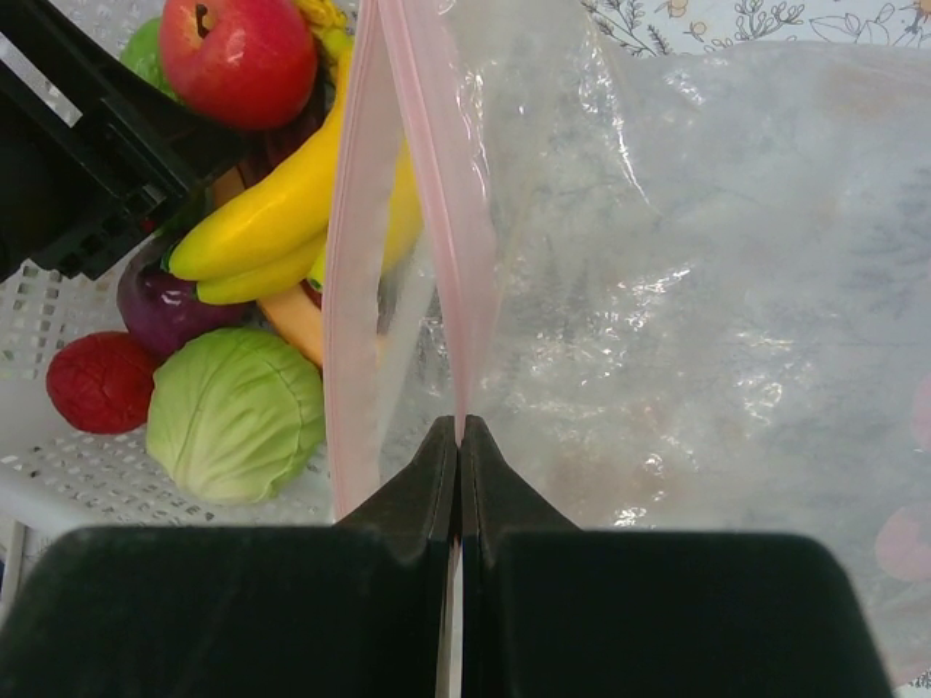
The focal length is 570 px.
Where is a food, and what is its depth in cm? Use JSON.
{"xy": [237, 400], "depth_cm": 28.6}
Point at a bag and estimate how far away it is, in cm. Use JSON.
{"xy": [664, 277], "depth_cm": 32.5}
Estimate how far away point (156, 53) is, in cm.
30.2
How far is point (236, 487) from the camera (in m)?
0.292
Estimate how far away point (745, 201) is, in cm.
31.5
